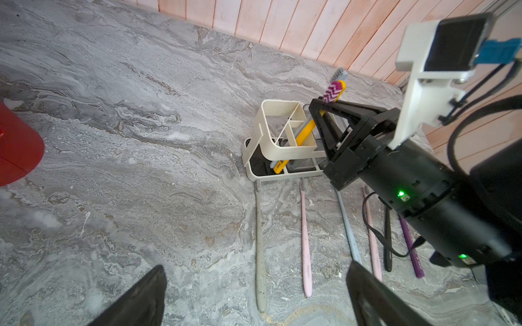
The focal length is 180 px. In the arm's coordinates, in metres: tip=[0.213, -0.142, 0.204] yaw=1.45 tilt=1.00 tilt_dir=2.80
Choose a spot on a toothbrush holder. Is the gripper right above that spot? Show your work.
Toothbrush holder: pixel (271, 106)
Going straight down, the gripper lands at: (212, 271)
Error right in the picture: about 0.050 m
Error up in the picture: about 0.199 m
Picture right, in the arm's axes = (cos(yaw), sin(yaw)) = (cos(1.45), sin(1.45)) = (0.121, 0.993)
Picture up, in the arm's axes = (-sin(yaw), cos(yaw)) = (-0.993, 0.121)
Move = error right * picture right + error up * picture up = 0.050 * (0.121, 0.993) + 0.199 * (-0.993, 0.121) = (-0.192, 0.074) m
New position = tip + move = (0.213, -0.142) + (-0.192, 0.074) = (0.021, -0.068) m
Distance to move = sqrt((-0.192)^2 + 0.074^2) = 0.206 m
Lined up (within 0.02 m)? 0.206 >= 0.02, so no
